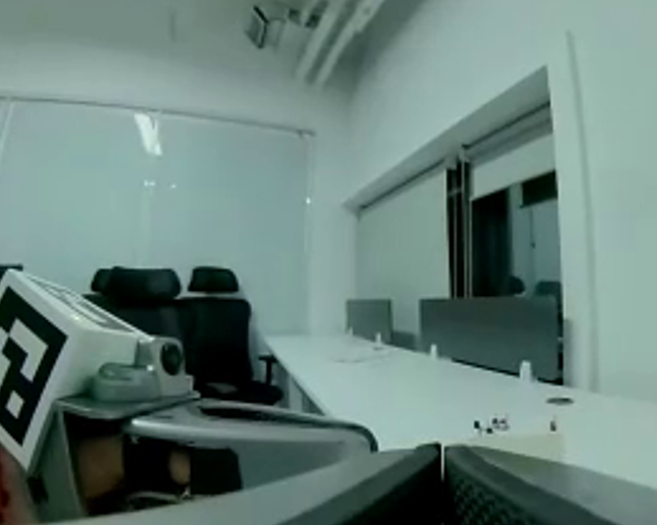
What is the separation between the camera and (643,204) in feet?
2.471

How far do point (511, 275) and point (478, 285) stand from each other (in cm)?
22.1

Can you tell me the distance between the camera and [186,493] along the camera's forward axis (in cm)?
14.7

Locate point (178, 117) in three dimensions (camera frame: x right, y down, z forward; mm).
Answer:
(-1200, -1102, 2953)

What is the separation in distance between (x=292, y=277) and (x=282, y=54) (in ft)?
6.258

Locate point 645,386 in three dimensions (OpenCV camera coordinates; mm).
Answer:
(775, 329, 723)

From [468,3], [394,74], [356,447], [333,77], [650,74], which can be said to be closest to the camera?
[356,447]

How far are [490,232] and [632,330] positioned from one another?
948mm

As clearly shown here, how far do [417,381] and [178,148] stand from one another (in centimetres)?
260.3

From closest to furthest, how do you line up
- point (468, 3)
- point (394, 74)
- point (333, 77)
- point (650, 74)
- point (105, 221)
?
point (650, 74) → point (468, 3) → point (394, 74) → point (105, 221) → point (333, 77)

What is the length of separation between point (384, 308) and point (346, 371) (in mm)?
770

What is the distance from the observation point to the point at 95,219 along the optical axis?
2.765 meters

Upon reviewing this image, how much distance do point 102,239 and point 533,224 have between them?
111.40 inches

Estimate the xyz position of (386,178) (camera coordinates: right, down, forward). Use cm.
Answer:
(36.1, -53.9, 241.8)

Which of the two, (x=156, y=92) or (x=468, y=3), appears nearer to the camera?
(x=468, y=3)

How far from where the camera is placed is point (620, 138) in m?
0.815

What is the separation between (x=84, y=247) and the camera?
2731 millimetres

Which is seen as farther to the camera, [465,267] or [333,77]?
[333,77]

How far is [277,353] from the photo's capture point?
196.0cm

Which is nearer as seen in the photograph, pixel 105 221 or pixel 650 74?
pixel 650 74

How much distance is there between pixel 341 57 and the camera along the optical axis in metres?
3.263

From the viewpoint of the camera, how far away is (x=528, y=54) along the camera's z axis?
116.5 centimetres

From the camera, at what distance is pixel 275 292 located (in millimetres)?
3029
